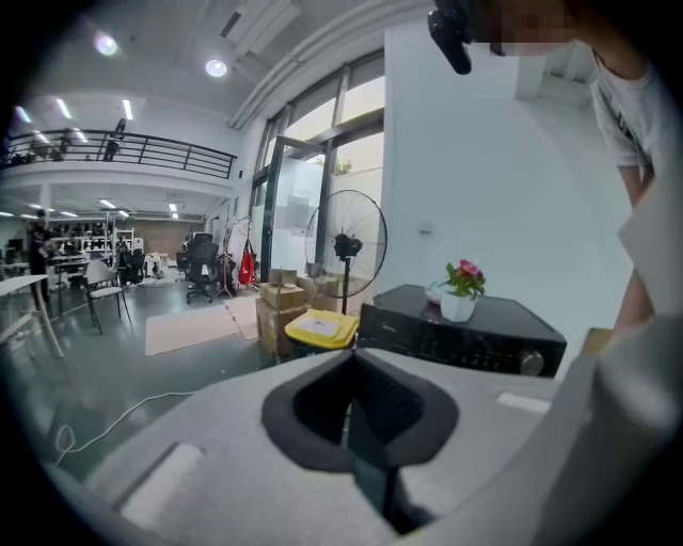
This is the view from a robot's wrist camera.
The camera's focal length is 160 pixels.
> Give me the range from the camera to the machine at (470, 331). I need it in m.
0.308 m
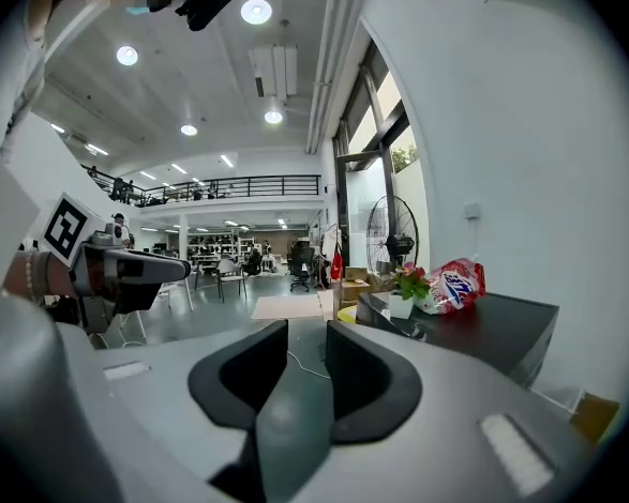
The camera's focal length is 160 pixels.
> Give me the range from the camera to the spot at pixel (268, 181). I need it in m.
5.190 m
